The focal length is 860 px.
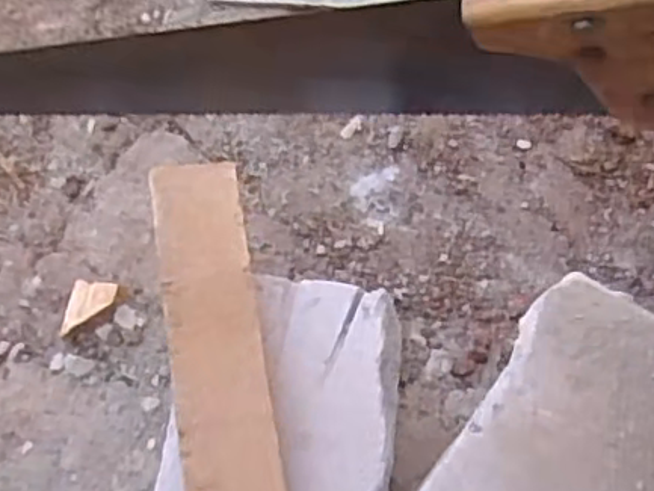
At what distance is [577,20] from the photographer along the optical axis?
29.7cm

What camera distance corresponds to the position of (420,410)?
619 mm

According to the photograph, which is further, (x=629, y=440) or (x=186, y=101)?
(x=629, y=440)

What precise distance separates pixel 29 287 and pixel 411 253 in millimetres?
292

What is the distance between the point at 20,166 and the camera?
0.716m

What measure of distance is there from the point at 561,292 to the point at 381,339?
4.74 inches

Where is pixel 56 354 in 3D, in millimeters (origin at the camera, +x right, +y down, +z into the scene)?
(-197, 77, 659)

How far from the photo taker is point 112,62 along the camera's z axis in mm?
374

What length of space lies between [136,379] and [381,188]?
0.233 meters

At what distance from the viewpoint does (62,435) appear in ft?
2.053

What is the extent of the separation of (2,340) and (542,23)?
50.8 cm

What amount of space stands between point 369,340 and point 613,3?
308mm

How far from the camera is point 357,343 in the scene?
0.551 metres

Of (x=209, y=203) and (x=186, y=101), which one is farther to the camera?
(x=209, y=203)

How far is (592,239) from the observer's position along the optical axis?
2.183 feet

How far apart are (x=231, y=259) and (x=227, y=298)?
0.024 m

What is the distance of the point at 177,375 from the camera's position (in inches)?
19.84

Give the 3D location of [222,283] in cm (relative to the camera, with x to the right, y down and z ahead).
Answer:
(-6.1, 2.1, 52.4)

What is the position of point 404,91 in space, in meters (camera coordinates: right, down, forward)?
(0.036, -0.072, 0.393)

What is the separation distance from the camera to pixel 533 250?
2.179 ft
